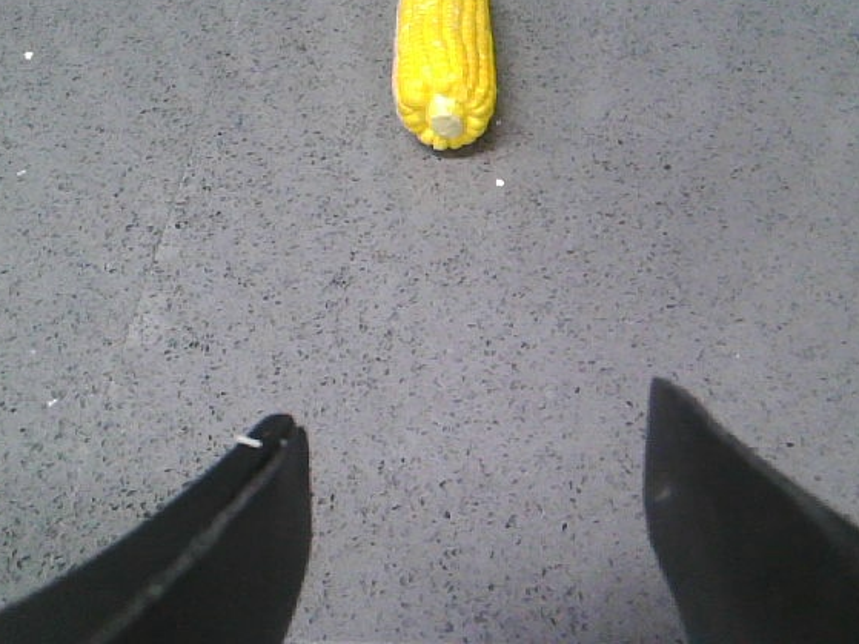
(1) Based on this wrist cam shot, is the corn near (443, 53) left of where the TCP is now?
A) Yes
B) No
Solution: A
(2) Determine the vertical component, in the gripper camera image, of the corn near (443, 53)'s offset from the gripper's pointing line.
A) up: 3.6 cm
B) down: 3.6 cm
Solution: A
(3) How far away from the viewer does the corn near (443, 53) sit?
A) 277.7 cm
B) 139.4 cm
C) 70.0 cm
D) 35.2 cm
Solution: D
